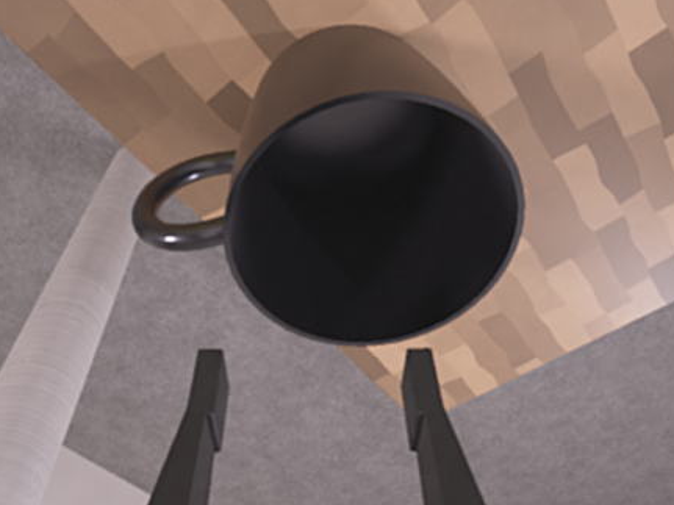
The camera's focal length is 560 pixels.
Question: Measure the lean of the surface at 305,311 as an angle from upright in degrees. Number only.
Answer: 1

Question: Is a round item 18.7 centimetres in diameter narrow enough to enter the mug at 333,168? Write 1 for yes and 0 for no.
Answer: 0

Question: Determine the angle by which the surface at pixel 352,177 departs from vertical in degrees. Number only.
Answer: 90

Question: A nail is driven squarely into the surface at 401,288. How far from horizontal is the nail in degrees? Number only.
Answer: 2

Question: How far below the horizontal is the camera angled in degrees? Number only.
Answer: 55

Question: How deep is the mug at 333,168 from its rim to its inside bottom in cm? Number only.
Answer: 8.9

